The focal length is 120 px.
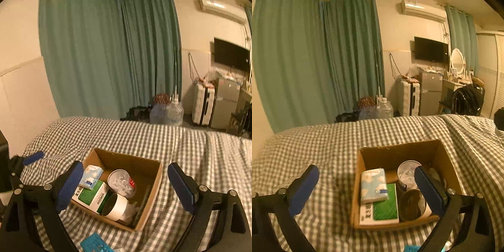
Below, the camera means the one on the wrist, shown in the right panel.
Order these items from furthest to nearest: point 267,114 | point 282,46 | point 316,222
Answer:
point 282,46, point 267,114, point 316,222

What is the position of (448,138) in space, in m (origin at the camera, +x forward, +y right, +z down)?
(0.416, 0.283, 0.044)

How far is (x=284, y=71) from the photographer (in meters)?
0.67

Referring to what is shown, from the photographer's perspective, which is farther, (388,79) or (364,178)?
(388,79)

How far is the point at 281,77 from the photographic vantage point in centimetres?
64.5

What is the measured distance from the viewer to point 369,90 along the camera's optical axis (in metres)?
2.21

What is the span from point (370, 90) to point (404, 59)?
87.3 centimetres

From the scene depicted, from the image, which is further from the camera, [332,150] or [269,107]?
[269,107]

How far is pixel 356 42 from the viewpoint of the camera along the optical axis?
1685mm

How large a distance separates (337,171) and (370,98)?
1.95m

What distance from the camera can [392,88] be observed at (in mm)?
2094

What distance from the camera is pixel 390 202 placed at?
202 millimetres

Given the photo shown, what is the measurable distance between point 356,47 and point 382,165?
2.08 m

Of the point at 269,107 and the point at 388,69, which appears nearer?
the point at 269,107

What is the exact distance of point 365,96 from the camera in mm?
2254

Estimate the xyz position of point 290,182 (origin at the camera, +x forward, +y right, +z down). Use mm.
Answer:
(272, -276, 180)

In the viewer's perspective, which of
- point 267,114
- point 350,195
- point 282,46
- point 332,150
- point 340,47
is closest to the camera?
point 350,195

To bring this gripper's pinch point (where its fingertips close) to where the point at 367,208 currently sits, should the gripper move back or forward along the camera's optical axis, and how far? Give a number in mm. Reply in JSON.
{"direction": "forward", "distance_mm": 68}

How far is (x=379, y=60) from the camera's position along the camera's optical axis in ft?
6.11

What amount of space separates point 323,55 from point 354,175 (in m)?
1.96

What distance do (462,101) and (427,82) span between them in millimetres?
715

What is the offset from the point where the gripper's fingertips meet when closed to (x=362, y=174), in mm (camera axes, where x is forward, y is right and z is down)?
(117, -20, 64)

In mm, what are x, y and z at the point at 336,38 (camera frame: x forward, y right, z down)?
(1588, -675, -1556)

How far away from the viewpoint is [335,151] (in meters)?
0.41

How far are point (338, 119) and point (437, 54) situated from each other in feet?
7.20

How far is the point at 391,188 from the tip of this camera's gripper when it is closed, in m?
0.14

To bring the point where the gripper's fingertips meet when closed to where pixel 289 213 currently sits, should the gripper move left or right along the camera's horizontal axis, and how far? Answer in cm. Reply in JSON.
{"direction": "left", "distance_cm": 3.6}
